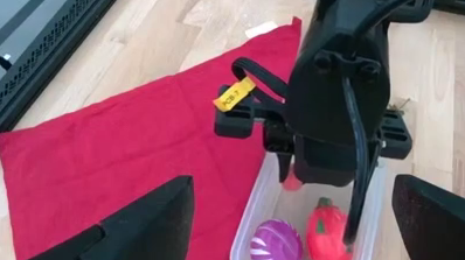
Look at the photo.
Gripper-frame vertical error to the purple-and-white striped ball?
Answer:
Go 16.7 cm down.
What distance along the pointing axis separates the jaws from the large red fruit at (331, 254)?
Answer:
About 19.1 cm along the axis.
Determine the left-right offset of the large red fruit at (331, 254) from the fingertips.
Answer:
Best guess: 5.2 cm right.
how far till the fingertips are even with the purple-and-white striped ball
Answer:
That'd be 19.3 cm.
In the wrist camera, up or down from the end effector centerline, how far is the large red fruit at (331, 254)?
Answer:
I'd say 17.2 cm down.
